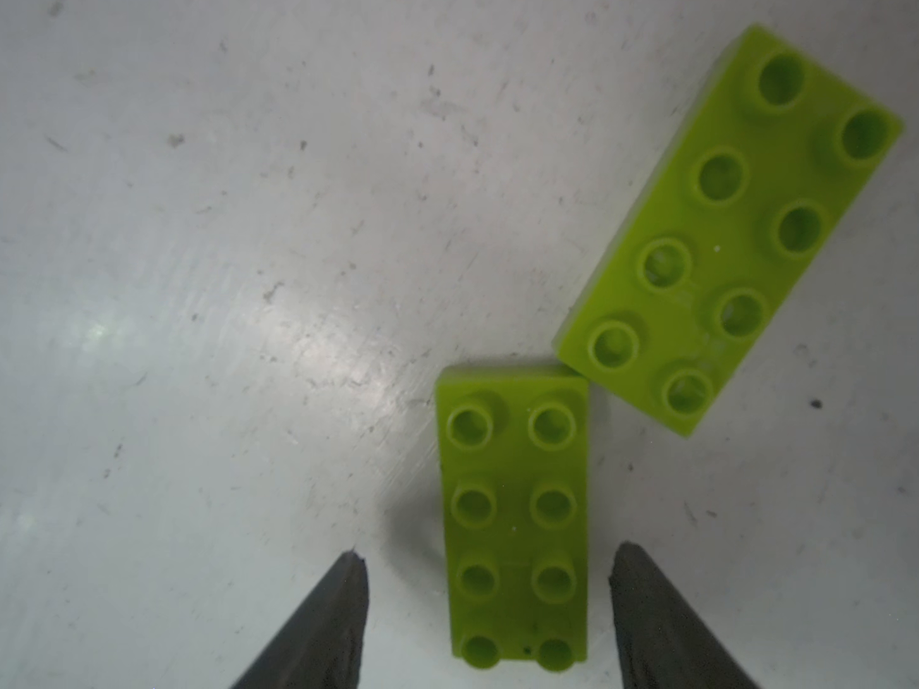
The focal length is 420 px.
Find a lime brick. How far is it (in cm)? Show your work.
Pixel: (514, 515)
Opposite edges: (444, 517), (587, 517)
Size in pixels = 587 - 444 = 143 px
Real size: about 2.9 cm
Depth = focal length * real size / size in pixels = 420 * 2.9 / 143 = 8.5 cm
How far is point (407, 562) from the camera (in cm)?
10.1
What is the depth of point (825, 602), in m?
0.10
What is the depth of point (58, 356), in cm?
10.1
